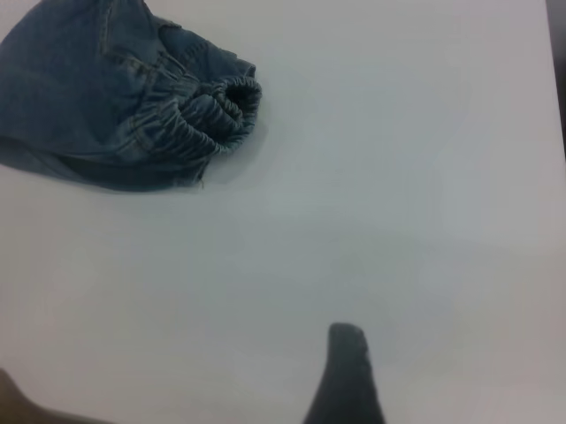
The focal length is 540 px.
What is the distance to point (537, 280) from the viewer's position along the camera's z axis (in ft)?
1.512

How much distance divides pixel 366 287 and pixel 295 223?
0.086 m

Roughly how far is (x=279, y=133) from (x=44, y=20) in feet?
0.832

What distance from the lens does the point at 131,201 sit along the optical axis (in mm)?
498

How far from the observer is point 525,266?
468mm

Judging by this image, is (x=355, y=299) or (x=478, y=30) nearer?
(x=355, y=299)

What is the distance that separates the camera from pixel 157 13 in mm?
649

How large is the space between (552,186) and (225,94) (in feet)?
1.049

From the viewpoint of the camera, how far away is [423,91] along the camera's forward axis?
57.9 cm

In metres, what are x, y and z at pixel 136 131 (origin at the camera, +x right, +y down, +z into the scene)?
(-0.120, -0.073, 0.456)

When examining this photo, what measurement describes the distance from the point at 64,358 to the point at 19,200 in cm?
16.4

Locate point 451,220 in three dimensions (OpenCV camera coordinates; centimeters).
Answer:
(15.7, 0.3, 49.1)

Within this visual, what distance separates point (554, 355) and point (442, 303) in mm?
92

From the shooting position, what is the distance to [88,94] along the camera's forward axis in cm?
48.0

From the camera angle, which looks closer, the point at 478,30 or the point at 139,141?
the point at 139,141

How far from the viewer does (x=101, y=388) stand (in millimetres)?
408

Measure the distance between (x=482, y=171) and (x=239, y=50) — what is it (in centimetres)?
29.6

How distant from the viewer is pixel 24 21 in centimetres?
54.7

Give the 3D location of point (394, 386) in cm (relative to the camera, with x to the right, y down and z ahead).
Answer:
(8.8, 12.9, 41.0)

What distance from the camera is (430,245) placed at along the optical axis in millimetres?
477
